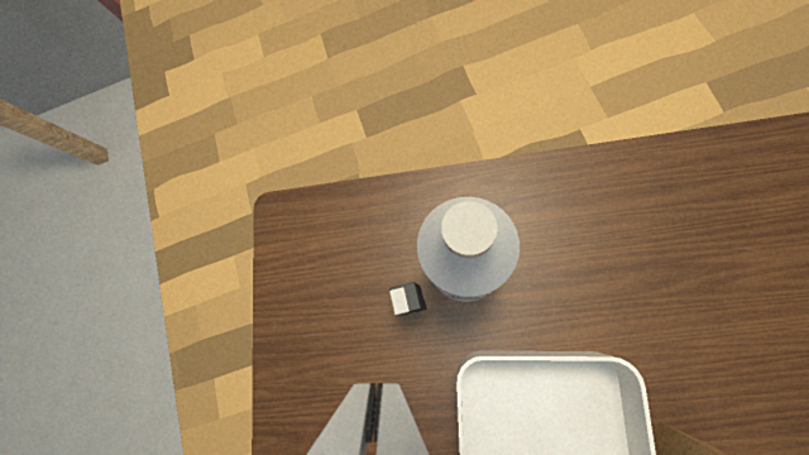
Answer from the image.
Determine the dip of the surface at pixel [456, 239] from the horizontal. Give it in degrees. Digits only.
1
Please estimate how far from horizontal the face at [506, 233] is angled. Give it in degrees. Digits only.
58
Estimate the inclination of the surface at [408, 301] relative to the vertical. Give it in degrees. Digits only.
90
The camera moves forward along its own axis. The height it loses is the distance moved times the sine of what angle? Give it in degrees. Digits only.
74
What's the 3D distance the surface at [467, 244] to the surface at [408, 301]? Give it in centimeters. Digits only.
12.5
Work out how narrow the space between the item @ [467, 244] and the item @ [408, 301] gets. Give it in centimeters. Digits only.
1.3
